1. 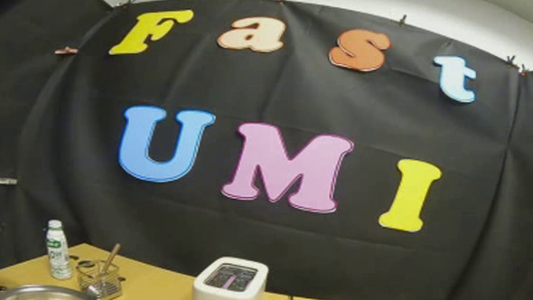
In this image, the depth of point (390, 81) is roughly 0.78 m.
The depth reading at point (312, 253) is 0.74 m.
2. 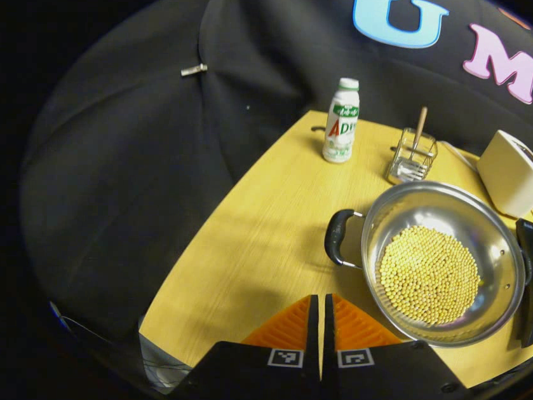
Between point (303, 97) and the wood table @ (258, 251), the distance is 0.64 m.
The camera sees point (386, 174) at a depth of 0.37 m.
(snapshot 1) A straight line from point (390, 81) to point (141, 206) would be 0.92 m long.
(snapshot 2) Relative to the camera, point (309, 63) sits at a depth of 0.54 m.
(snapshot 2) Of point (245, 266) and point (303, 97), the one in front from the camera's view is point (245, 266).
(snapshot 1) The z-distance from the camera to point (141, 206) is 0.83 m.
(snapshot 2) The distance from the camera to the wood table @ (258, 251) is 0.27 m.
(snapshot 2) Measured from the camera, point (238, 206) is 0.34 m away.
